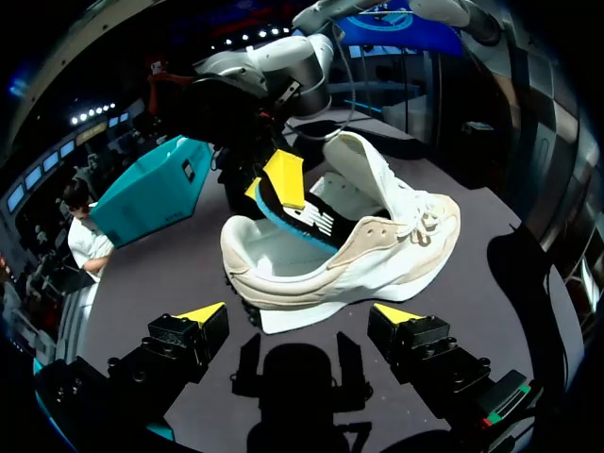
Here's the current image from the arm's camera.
**Between the thin blue insole at (296, 222) and point (242, 65), how far is it? Measure in inches. Digits only.**
9.1

**Judging from the image, how far is point (340, 387) from point (209, 325)? Measure in inches. Digits only.**
5.9

**What distance separates the thin blue insole at (296, 222) from the camera? Measure in inches. Digits only.**
5.2

**whats closer to the camera point (279, 124) or point (322, 125)**
point (279, 124)

**How far back from the lens is point (210, 183)? Measure in inches. Digits only.**
19.8

**Could you work out the distance between point (210, 183) and point (405, 92)? Measure in inches. Digits only.**
87.7

**Say the depth of point (340, 387). Measure in inches. Digits only.**
5.7

